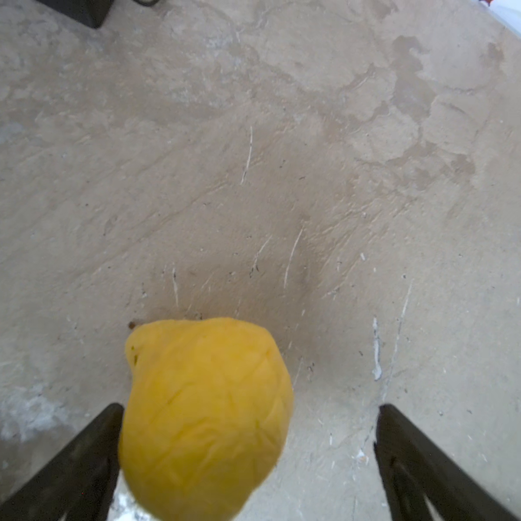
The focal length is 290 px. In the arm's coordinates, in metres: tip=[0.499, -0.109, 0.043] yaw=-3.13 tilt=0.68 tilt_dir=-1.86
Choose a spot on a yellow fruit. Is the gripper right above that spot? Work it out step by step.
Yellow fruit: pixel (193, 473)
Where the gripper would land: (248, 426)
Gap right in the picture: about -0.019 m
Gap up in the picture: about -0.002 m
Picture right, in the arm's axes = (cos(yaw), sin(yaw)) = (cos(-3.13), sin(-3.13)) = (-1.000, -0.012)
Picture up, in the arm's axes = (-sin(yaw), cos(yaw)) = (0.012, -1.000)
Move = gap right * picture right + gap up * picture up = -0.019 * (-1.000, -0.012) + (-0.002) * (0.012, -1.000) = (0.019, 0.002) m
Target = tip + move = (0.499, -0.109) + (0.019, 0.002) = (0.518, -0.107) m
Distance to move = sqrt(0.019^2 + 0.002^2) = 0.019 m
Lined up (within 0.02 m)? 0.019 < 0.02, so yes
